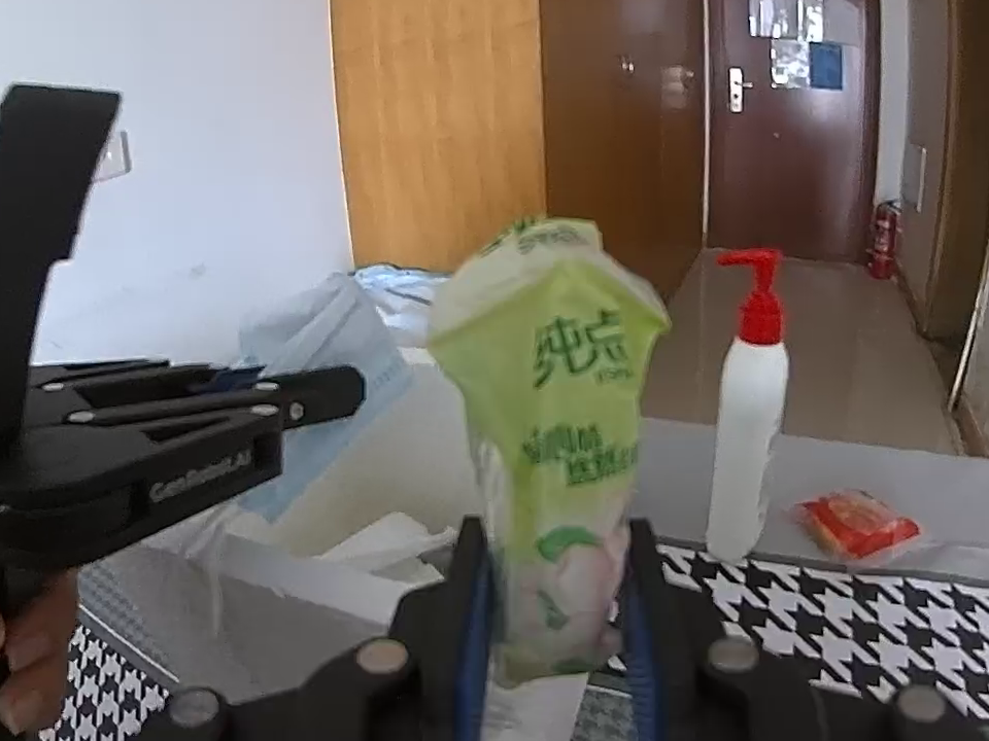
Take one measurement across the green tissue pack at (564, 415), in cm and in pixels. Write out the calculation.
Actual size: about 7.1 cm
Edges: (525, 221), (607, 626)
Size in pixels = sqrt((607 - 525)^2 + (626 - 221)^2) = 413 px
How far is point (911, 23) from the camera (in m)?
2.676
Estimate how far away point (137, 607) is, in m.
0.208
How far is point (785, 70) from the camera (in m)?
3.174
